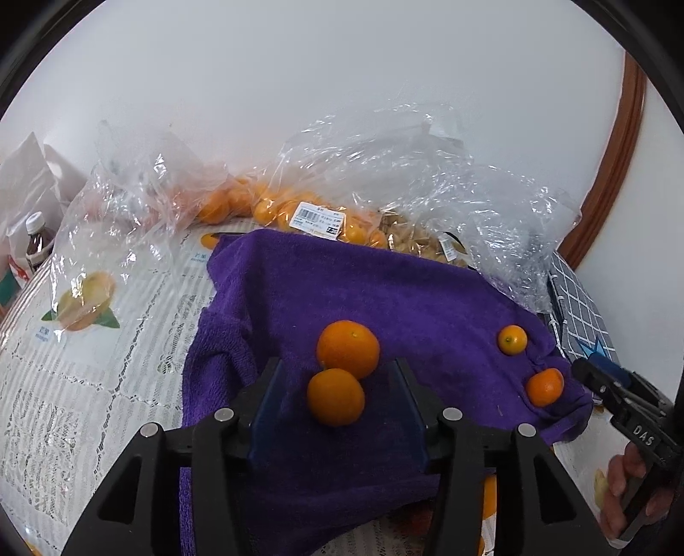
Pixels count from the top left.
[request] width of the small orange at (336,397)?
A: 0.02 meters B: 0.03 meters C: 0.05 meters D: 0.09 meters
[reply] B
[request] Please tell me the depth of the small orange at (336,397) as seen from the camera.
A: 0.08 meters B: 0.13 meters
[reply] B
[request] closer one? the larger orange at (349,349) / the purple towel at (385,291)
A: the larger orange B: the purple towel
[reply] A
[request] Taking depth into account, what's the distance between the small orange at (336,397) and the purple towel at (385,291)?
A: 0.09 meters B: 0.15 meters
[reply] B
